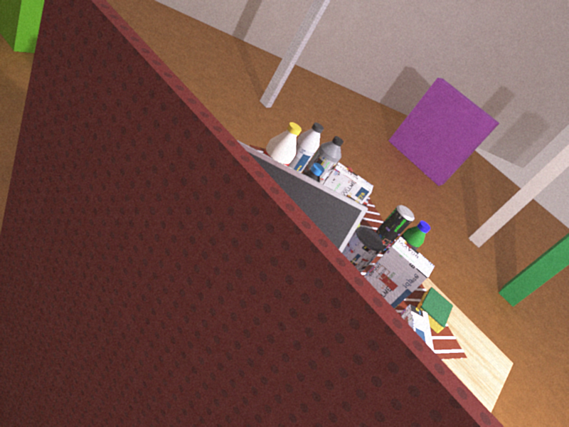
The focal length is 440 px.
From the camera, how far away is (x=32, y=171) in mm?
601

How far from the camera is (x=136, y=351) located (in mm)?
520

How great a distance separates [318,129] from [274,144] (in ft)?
0.655

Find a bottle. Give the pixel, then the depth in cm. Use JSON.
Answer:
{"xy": [327, 156], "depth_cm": 122.1}

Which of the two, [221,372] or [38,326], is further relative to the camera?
[38,326]

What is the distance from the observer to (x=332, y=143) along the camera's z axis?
122.4cm

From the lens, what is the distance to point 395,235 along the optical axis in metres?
1.126

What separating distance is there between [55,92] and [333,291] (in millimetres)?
419

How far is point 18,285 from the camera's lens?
70.8 centimetres

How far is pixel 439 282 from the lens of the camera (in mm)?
2485

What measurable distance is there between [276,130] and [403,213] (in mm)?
1868

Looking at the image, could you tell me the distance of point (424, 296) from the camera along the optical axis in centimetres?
108.9

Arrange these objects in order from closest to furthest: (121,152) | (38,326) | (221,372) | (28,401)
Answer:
(221,372)
(121,152)
(38,326)
(28,401)

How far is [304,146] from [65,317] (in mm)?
727

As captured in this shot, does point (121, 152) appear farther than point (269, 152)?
No

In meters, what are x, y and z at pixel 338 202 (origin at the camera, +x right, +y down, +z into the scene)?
(0.104, -0.021, 0.850)

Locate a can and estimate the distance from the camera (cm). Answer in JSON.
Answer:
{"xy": [394, 225], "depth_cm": 110.9}

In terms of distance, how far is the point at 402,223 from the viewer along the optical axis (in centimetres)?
109.9

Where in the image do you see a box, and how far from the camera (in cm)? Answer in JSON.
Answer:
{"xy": [399, 272], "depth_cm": 91.0}

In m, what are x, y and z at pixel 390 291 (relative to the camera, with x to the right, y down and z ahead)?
(0.225, 0.166, 0.933)
